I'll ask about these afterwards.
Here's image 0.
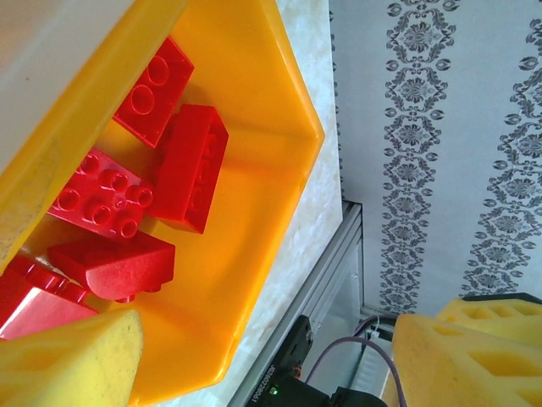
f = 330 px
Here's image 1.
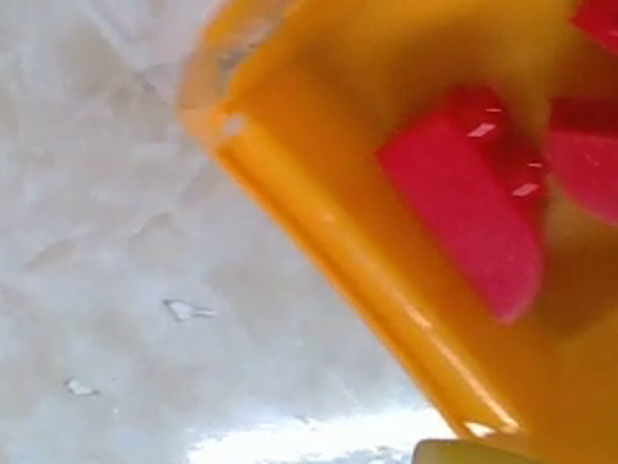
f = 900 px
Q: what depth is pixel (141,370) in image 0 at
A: around 15.8 cm
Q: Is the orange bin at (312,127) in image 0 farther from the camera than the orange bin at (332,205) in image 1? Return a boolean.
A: false
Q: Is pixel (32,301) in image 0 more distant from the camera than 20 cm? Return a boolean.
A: false
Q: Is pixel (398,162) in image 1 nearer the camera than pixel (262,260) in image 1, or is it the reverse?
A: pixel (398,162) in image 1
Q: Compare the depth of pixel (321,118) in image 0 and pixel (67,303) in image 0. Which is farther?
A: pixel (321,118) in image 0
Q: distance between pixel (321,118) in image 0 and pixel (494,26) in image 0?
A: around 18.8 cm
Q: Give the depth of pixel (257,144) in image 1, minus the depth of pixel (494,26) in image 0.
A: -12.4 cm
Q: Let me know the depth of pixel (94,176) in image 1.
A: around 26.8 cm
